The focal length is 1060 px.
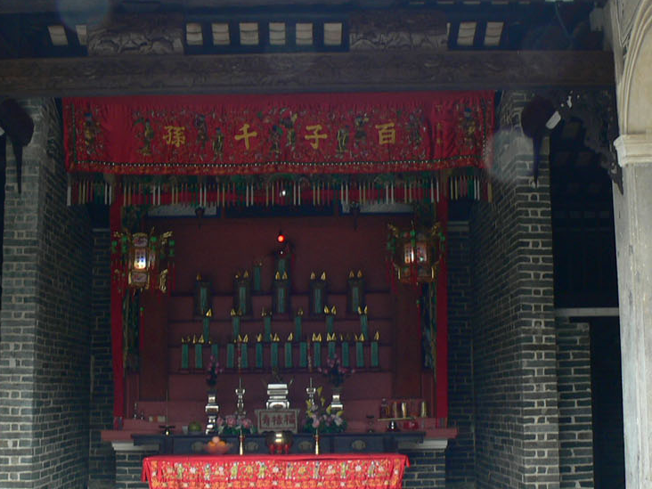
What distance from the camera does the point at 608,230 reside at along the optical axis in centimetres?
1079

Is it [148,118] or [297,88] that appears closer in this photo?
[297,88]

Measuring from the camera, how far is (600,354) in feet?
35.2

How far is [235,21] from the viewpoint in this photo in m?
8.11

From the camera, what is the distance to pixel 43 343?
387 inches

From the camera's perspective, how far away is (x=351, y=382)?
11631mm

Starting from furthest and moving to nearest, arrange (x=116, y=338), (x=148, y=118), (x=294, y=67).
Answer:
(x=116, y=338)
(x=148, y=118)
(x=294, y=67)

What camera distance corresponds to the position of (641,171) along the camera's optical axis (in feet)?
23.0

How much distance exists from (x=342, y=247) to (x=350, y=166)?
3.16m

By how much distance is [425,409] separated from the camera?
37.3 feet

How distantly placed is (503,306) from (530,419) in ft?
3.99

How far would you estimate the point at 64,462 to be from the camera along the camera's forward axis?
1056 cm

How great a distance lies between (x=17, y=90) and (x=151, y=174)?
1.82m

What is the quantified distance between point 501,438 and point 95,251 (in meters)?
4.91

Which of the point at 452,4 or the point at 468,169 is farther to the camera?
the point at 468,169

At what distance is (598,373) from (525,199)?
222 cm

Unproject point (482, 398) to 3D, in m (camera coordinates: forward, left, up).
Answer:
(11.38, -1.67, -1.65)

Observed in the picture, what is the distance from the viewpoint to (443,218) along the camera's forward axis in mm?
11077

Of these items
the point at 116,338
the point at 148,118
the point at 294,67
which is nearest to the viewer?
the point at 294,67

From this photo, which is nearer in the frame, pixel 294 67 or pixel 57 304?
pixel 294 67

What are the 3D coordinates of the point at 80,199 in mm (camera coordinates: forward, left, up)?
(9483, 2200, 400)

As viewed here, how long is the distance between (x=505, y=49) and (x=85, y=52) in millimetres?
3363

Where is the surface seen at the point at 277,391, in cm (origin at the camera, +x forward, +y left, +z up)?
(1039, 47, -144)
